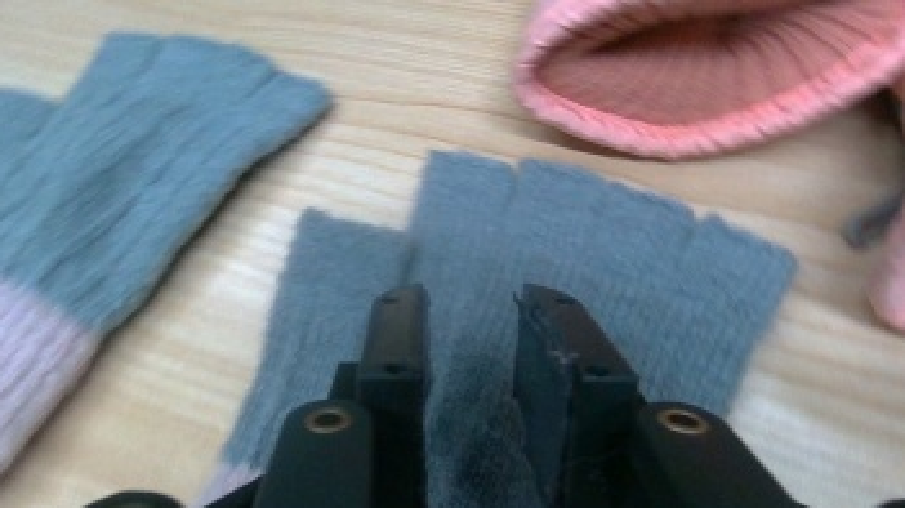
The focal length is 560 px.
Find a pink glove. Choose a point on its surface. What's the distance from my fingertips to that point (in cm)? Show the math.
Where the fingertips would meet: at (461, 341), depth ~ 11.2 cm
Pink glove: at (676, 78), depth ~ 14.3 cm
Ahead = object depth - fingertip depth = 14.3 - 11.2 = 3.1 cm
Right of the fingertips ~ 5.8 cm
Down from the fingertips ~ -6.6 cm
Distance = sqrt(ahead**2 + right**2 + down**2) = sqrt(3.1**2 + 5.8**2 + (-6.6)**2) = 9.3 cm
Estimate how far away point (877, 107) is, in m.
0.16
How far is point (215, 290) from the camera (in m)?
0.15
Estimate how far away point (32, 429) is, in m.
0.13
